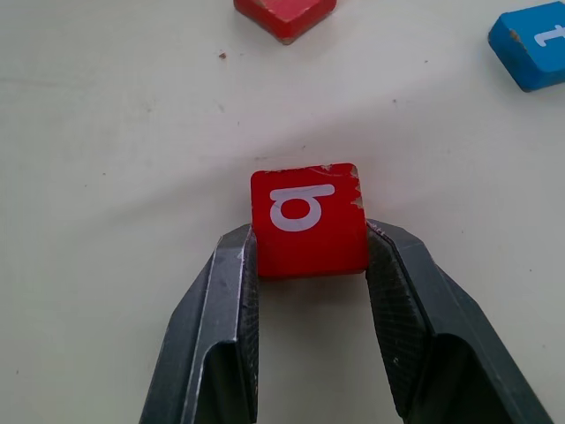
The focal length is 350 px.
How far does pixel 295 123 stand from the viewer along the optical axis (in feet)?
0.416

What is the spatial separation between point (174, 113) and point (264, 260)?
0.071 metres

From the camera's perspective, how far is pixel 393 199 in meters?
0.114

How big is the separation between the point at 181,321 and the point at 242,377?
0.015 metres

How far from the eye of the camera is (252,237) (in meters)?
0.092

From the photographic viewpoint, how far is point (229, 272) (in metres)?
0.071

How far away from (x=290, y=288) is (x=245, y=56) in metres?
0.092

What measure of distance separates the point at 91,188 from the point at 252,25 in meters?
0.090

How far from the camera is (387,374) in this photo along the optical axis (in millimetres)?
77

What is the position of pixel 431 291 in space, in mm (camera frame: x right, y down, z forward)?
(29, 15, 65)

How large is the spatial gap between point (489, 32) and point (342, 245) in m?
0.113

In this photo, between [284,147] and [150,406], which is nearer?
[150,406]

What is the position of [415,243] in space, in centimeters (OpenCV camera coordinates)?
(3.0, 0.7, 7.6)

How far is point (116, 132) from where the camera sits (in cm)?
12.8

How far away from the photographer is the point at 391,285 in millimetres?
74

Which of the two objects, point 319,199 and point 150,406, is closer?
point 150,406

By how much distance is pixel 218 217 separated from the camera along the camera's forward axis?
117 millimetres

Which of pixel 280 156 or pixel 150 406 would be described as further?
pixel 280 156

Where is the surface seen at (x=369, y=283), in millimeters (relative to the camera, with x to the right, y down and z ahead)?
(25, 19, 95)

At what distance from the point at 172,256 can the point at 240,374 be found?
59 millimetres

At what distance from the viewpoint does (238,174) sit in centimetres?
12.2
